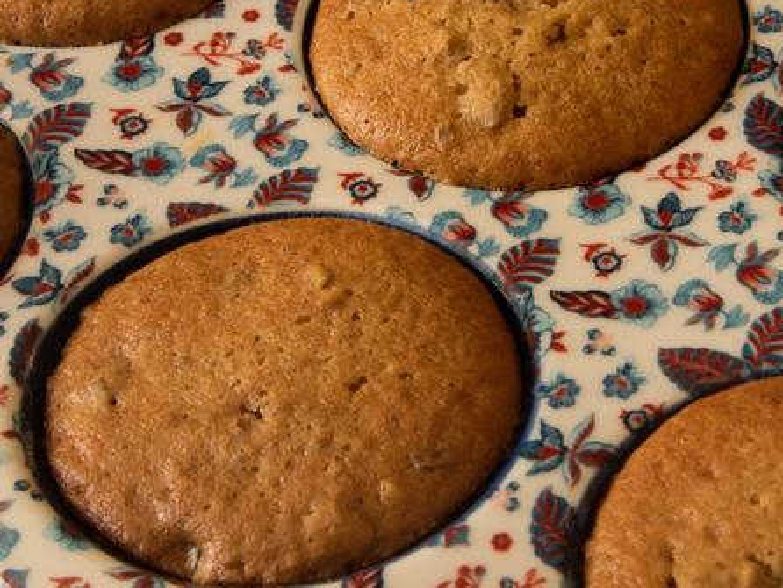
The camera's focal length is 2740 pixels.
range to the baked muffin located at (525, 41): 47.0 centimeters
